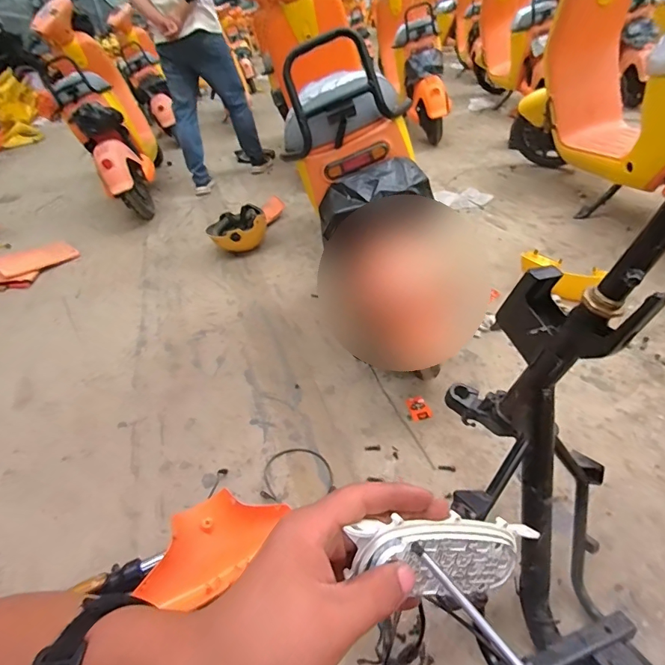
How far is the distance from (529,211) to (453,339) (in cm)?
104.6

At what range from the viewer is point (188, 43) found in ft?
6.93

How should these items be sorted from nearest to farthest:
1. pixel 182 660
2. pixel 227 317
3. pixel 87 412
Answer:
1. pixel 182 660
2. pixel 87 412
3. pixel 227 317

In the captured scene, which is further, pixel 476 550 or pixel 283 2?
pixel 283 2

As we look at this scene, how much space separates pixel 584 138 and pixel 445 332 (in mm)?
1335

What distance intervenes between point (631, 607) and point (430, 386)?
58.7cm

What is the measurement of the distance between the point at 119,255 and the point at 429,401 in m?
1.58

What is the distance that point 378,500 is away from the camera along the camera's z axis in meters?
0.25

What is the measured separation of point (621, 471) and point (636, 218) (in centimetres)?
128.3

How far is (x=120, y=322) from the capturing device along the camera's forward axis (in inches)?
58.54

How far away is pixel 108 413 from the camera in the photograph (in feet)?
3.78

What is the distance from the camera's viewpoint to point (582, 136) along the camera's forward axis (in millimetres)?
1920

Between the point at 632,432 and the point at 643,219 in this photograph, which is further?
the point at 643,219

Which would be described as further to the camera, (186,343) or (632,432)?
(186,343)

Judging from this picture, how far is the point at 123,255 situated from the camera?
1926 millimetres

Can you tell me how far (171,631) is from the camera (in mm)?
227

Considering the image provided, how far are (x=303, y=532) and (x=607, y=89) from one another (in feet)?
7.83

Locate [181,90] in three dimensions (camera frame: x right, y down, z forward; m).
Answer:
(-0.837, -1.336, 2.289)

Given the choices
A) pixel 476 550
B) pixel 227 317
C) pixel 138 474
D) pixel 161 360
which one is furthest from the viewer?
pixel 227 317

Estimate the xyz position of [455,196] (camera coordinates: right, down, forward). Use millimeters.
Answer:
(609, -678, 2095)

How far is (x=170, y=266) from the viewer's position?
6.056 feet

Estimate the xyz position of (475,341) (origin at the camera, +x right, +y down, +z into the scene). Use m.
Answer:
(0.427, 0.027, 1.265)

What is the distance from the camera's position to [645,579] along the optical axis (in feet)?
2.44
